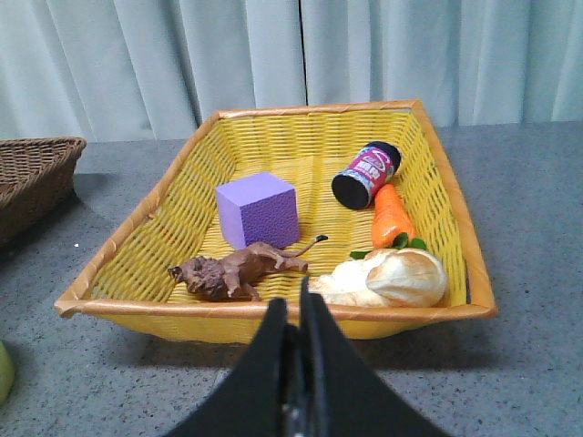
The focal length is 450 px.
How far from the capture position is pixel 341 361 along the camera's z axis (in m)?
0.081

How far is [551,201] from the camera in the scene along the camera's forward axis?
0.492m

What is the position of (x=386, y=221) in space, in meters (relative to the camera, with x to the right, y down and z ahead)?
(0.088, 0.012, 0.402)

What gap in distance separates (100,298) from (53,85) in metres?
0.597

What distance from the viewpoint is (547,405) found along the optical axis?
280 mm

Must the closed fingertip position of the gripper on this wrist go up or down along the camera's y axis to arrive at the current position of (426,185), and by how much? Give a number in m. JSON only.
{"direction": "up", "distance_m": 0.054}

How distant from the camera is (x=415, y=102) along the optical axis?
58.7 cm

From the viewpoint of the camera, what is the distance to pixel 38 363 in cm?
35.3

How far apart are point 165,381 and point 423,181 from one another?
0.296 meters

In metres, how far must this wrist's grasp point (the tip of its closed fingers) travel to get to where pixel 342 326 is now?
0.189

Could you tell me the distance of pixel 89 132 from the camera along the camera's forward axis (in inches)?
32.35

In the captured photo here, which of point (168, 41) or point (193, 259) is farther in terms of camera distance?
point (168, 41)

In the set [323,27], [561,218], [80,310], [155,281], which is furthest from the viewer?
[323,27]

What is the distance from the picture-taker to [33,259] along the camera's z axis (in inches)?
19.32

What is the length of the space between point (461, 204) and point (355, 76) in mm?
396

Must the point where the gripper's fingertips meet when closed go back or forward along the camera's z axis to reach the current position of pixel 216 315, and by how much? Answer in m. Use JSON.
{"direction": "forward", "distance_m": 0.174}

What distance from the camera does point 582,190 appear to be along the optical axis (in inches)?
19.90

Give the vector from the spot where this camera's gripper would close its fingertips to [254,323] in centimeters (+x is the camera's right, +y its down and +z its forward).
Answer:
(-2.6, 4.5, 18.3)

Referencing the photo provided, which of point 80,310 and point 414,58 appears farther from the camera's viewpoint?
point 414,58

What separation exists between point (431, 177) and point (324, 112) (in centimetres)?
21.2

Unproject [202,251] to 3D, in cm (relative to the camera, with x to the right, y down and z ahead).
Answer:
(-8.7, 4.5, 45.6)

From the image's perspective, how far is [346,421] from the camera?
63mm

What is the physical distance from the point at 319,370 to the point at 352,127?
0.551 meters

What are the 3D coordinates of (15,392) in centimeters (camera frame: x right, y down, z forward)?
(-20.0, 13.5, 33.0)

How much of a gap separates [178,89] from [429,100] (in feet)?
1.336

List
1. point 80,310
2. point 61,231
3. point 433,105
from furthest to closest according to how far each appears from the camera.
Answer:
point 433,105 > point 61,231 > point 80,310

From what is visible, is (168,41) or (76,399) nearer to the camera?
(76,399)
